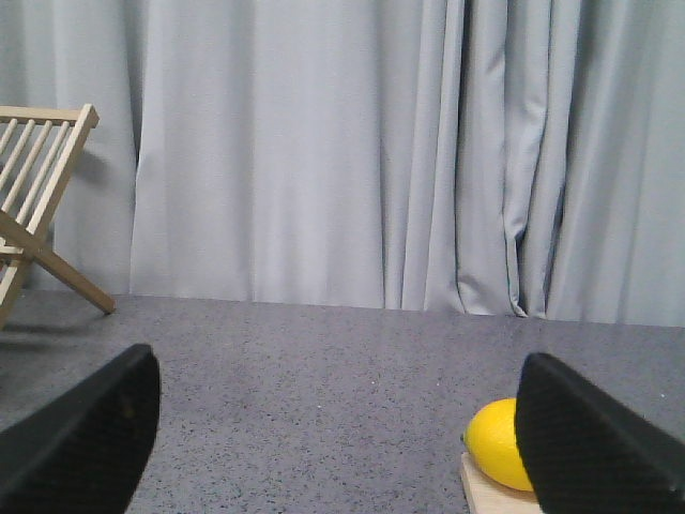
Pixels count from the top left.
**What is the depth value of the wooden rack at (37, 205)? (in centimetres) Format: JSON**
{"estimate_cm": 57.5}

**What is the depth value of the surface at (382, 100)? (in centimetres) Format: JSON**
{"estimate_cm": 71.1}

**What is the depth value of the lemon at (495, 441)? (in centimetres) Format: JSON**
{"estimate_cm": 39.7}

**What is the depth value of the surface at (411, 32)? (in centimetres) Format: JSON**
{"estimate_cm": 68.3}

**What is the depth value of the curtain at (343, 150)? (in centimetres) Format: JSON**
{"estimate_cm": 71.7}

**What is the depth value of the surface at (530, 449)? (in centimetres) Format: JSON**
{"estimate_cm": 11.0}

